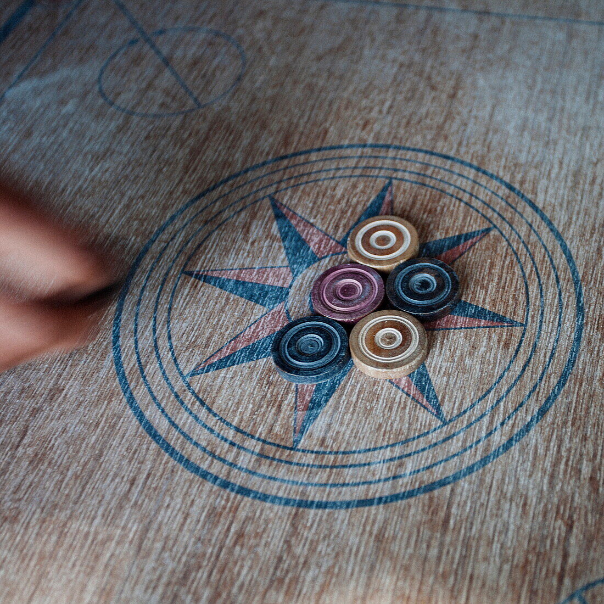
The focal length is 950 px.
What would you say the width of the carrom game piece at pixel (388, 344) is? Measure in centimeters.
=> Probably around 3.1 cm.
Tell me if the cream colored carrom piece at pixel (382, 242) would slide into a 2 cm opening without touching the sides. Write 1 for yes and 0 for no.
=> 0
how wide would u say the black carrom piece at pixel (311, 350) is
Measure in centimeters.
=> About 3.1 cm, judging by the image.
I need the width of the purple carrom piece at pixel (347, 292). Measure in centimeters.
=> 3.1 cm wide.
